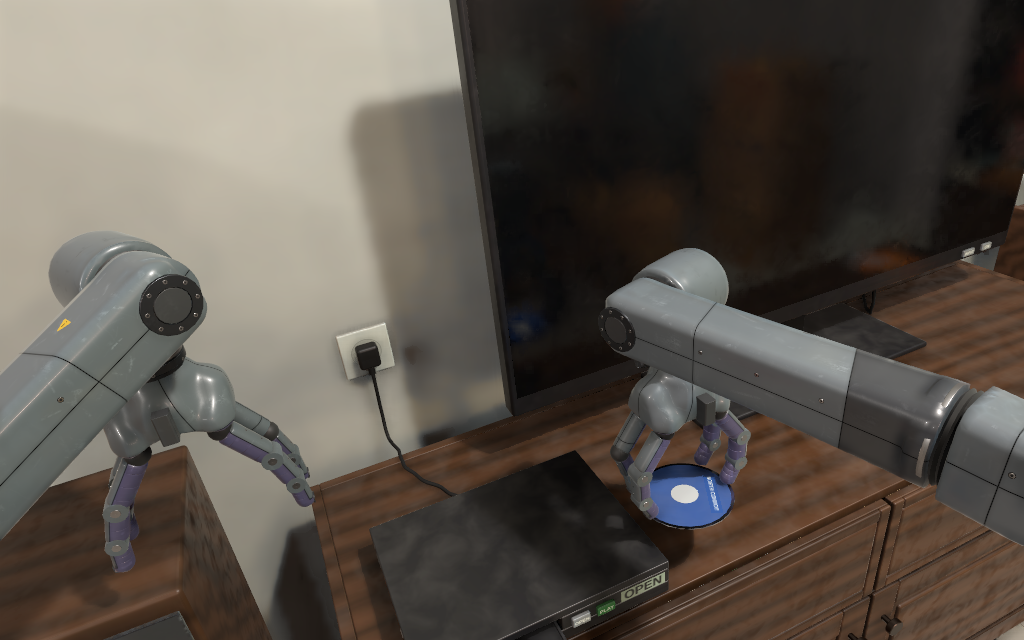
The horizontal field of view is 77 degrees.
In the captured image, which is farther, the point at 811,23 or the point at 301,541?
the point at 301,541

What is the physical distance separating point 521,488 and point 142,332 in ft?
1.88

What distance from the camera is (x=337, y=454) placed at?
1.15 metres

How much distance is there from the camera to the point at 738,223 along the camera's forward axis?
3.327ft

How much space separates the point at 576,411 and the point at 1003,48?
94.5 centimetres

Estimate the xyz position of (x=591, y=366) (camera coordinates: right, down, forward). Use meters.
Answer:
(0.124, 0.072, 1.012)

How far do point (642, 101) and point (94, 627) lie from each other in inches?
34.30

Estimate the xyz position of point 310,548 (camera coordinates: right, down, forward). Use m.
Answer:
(-0.375, 0.425, 1.209)

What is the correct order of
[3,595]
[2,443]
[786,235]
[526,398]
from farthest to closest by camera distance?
[786,235] → [526,398] → [3,595] → [2,443]

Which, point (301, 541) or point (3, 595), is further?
point (301, 541)

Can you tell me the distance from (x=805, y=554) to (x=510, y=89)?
71.5cm

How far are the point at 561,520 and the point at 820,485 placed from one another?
1.279 feet

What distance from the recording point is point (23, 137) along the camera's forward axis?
792 millimetres

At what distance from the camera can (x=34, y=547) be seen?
76.3 cm

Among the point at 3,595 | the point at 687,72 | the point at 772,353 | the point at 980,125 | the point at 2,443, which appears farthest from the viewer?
the point at 980,125

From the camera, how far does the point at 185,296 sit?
1.638 ft

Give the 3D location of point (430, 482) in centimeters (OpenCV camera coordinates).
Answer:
(-12.9, 25.7, 102.7)

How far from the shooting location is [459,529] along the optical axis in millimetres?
867

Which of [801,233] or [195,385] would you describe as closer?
[195,385]

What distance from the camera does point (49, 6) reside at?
0.75m

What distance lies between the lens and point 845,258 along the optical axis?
1.15m

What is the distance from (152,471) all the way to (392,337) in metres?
0.40

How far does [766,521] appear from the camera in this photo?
2.932 ft
